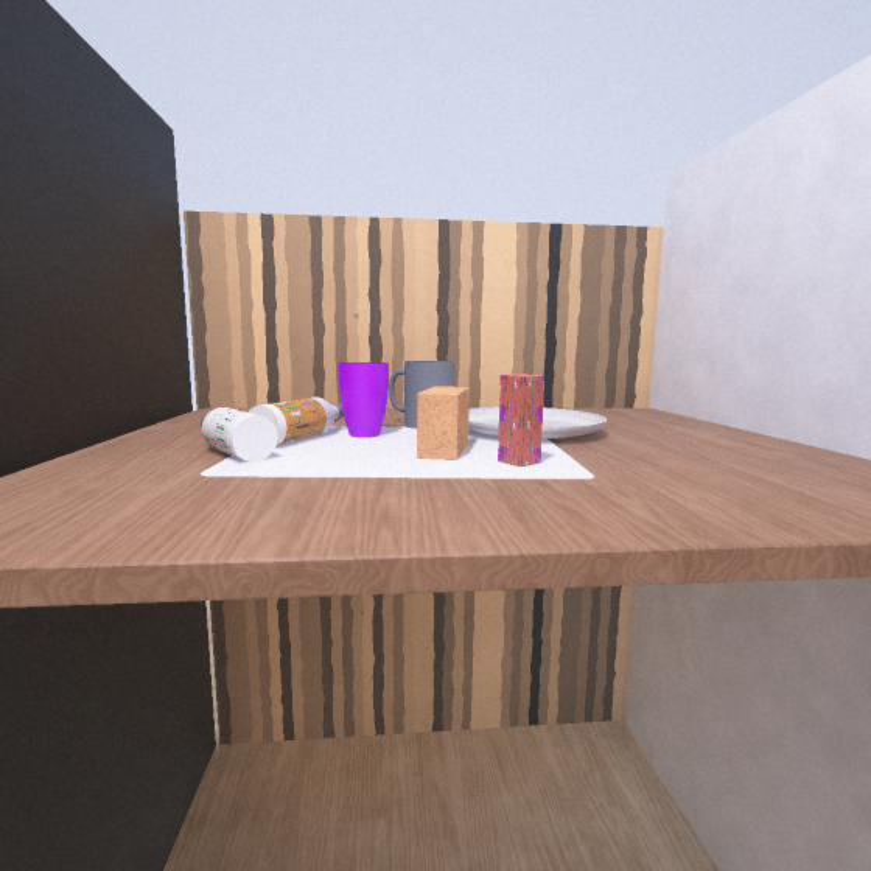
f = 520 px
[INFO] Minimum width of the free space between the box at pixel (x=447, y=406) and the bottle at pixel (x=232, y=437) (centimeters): 18
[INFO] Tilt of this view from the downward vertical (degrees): 80
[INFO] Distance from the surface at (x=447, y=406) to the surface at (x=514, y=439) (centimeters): 9
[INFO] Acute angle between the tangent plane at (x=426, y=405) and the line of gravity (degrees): 0
